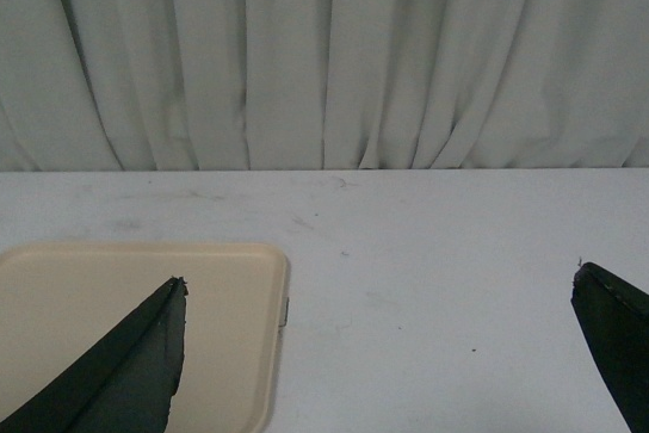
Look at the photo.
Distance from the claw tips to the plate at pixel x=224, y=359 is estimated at 12.9 inches.
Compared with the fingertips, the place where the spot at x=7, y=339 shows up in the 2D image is lower.
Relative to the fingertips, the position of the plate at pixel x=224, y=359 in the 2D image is lower.
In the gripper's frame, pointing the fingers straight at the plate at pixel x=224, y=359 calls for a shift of 3.5 inches to the left and 10.1 inches down.
